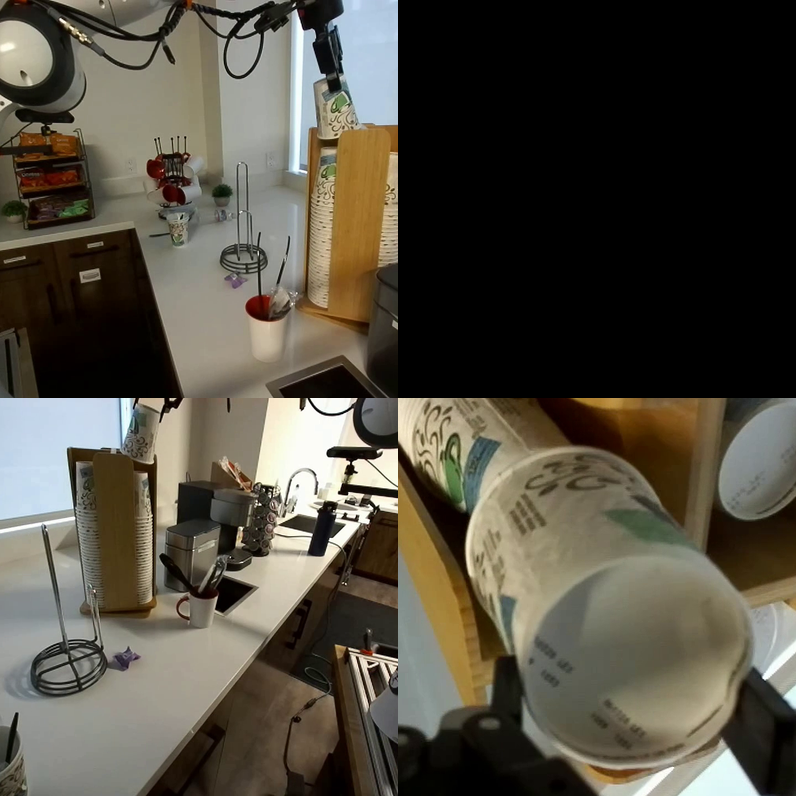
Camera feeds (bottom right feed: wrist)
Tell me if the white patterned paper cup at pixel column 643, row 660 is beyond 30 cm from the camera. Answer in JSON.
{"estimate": false}
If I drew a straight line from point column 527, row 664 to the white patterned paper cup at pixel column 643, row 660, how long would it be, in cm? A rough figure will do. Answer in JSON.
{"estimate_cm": 3}
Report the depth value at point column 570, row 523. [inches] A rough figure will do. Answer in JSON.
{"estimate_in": 7}
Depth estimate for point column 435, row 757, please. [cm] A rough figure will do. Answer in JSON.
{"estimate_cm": 11}
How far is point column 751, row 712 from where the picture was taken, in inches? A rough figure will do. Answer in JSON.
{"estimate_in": 6}
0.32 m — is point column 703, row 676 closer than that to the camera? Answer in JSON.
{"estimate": true}
